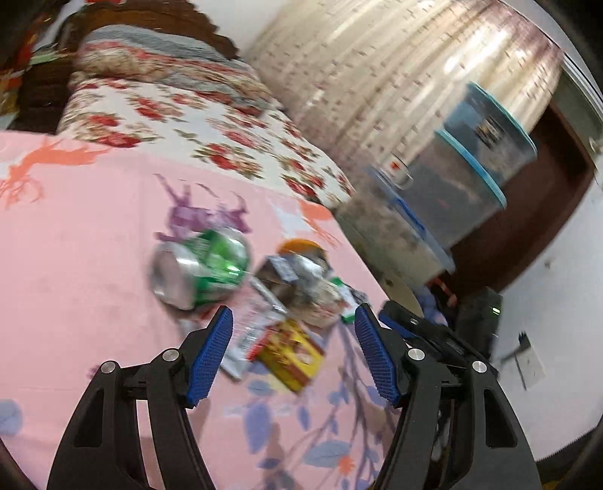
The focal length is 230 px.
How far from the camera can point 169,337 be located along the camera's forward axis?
0.18 meters

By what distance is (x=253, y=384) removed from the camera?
7.99 inches

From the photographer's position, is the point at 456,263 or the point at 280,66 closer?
the point at 456,263

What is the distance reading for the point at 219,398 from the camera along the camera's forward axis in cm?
17.1

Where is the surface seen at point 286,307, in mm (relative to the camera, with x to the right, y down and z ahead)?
(-10, 64, 269)

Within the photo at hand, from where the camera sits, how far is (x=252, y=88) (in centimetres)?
125.8

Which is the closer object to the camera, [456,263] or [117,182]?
[117,182]

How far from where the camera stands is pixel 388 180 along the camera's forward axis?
72.0 cm

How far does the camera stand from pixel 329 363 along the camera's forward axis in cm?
28.5

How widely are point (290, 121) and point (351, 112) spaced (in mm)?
467

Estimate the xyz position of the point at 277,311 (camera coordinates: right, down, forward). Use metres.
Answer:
(-0.018, 0.058, 0.227)

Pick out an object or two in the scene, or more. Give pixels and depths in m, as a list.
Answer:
- green can (199, 267): 0.185 m

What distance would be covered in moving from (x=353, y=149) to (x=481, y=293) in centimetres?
141.9

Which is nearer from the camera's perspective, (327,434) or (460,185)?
(327,434)

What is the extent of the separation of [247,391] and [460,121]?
102.9cm

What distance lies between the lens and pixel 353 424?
0.760 ft

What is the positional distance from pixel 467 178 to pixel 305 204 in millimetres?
574

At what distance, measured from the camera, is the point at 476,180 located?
580mm
